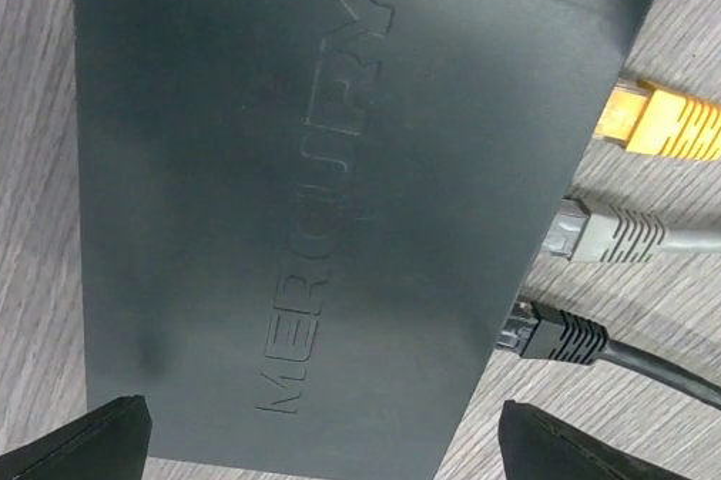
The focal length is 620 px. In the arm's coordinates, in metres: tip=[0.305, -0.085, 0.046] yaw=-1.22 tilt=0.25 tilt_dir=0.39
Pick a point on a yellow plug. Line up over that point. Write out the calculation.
Yellow plug: pixel (659, 121)
Spot straight below the gripper: (321, 382)
Gap right in the picture ≈ 0.071 m
Gap up in the picture ≈ 0.063 m
Picture right, in the arm's axes = (cos(yaw), sin(yaw)) = (cos(-1.22), sin(-1.22)) = (0.344, -0.939)
Picture up, in the arm's axes = (-sin(yaw), cos(yaw)) = (0.939, 0.344)
Move = gap right × picture right + gap up × picture up = 0.071 × (0.344, -0.939) + 0.063 × (0.939, 0.344) = (0.084, -0.045) m
Target = tip + move = (0.305, -0.085) + (0.084, -0.045) = (0.389, -0.130) m
Distance to move = √(0.084² + (-0.045)²) = 0.095 m
Lined up to begin with (within 0.02 m)? 0.095 ≥ 0.02, so no
